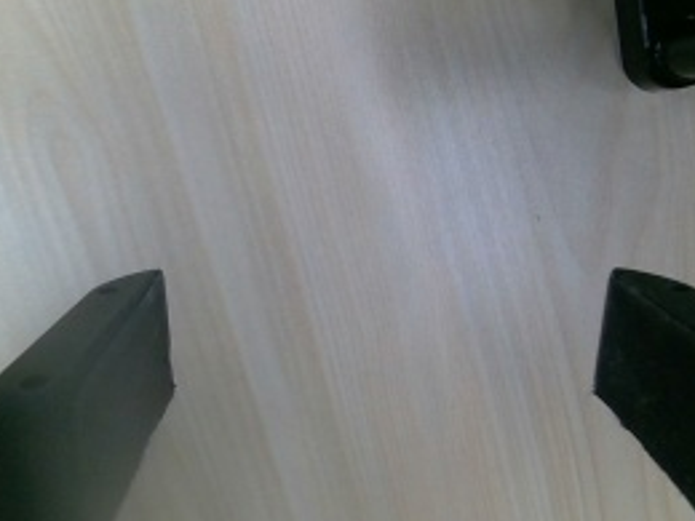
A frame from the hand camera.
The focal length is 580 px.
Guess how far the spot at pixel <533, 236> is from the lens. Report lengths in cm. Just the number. 20.9
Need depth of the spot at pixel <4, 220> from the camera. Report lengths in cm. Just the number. 19.5
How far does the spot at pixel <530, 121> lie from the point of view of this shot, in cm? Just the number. 19.8
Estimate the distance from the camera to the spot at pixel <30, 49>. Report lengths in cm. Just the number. 18.1
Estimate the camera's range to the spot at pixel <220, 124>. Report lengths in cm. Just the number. 19.2
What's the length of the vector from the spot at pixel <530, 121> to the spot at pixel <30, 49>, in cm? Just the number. 16.4
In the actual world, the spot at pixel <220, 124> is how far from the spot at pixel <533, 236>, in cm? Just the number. 11.6
